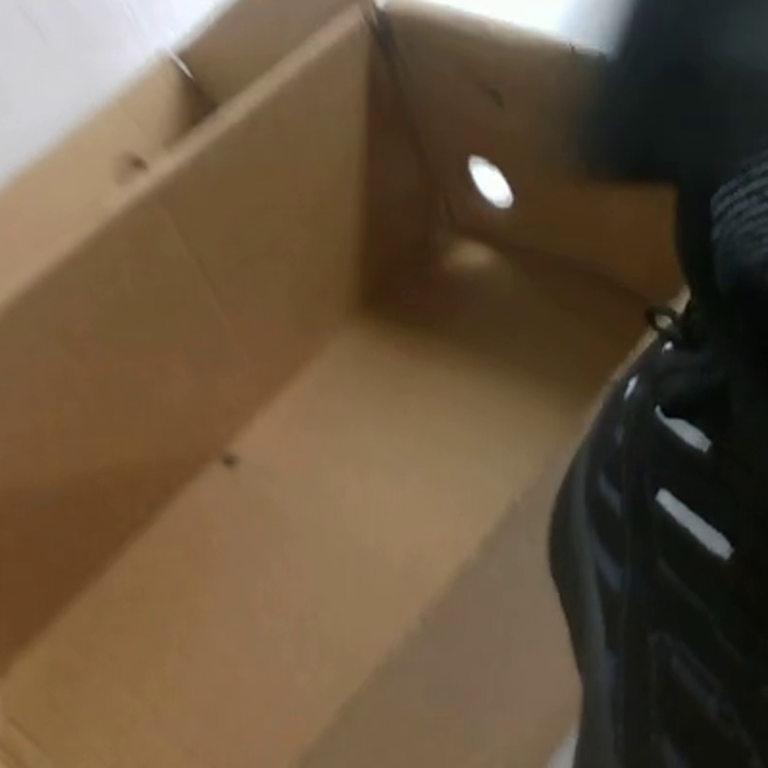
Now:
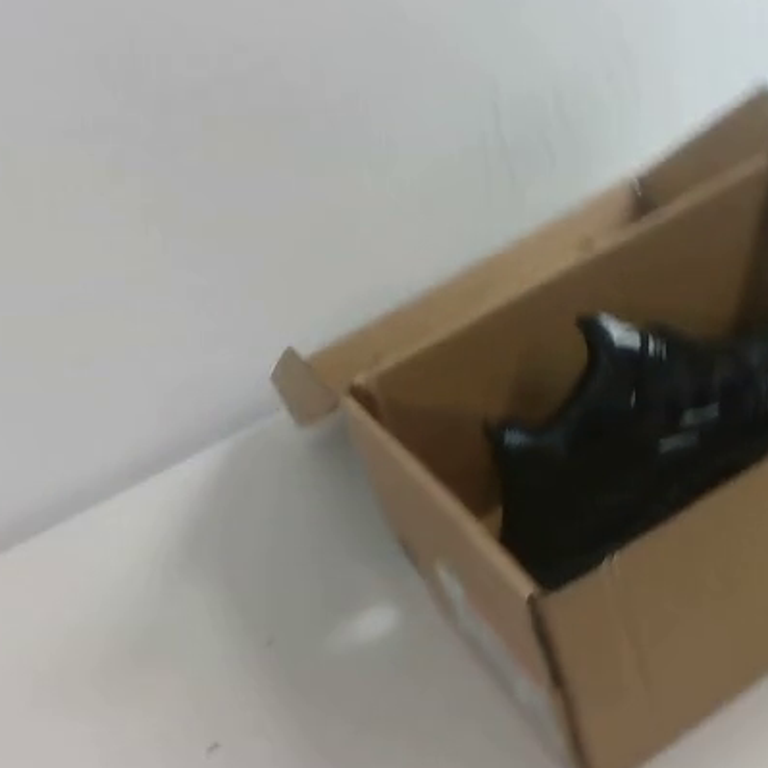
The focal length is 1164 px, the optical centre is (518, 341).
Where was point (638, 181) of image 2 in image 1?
[183, 62]
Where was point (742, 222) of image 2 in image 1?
[341, 112]
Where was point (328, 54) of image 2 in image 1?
out of view
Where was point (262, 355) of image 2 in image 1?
out of view
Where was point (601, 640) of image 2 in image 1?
out of view
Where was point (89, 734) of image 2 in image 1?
out of view
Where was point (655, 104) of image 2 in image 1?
out of view
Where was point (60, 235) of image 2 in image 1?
out of view
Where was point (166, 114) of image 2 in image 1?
out of view
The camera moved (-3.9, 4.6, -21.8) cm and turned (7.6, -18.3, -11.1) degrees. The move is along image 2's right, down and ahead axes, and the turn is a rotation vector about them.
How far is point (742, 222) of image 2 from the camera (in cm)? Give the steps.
In image 1: (341, 112)
Lens distortion: small
Without the rotation = (341, 112) rotated by (-7.6, 18.3, 11.1) degrees = (746, 275)
Shift in y = 275 - 222 = 53 px
Pixels from centre = 275 - 341 = -66 px
Depth = (focal length · move down - pixels from centre · move ahead) / shift = (1164 · 4.6 - (-66) · (-21.8)) / 53 = (5354.4 - 1438.8) / 53 = 3915.6 / 53 = 73.9 cm
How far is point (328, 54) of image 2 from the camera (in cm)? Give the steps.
In image 1: out of view, so can't triangulate
Estimated depth ≈ 78.4 cm
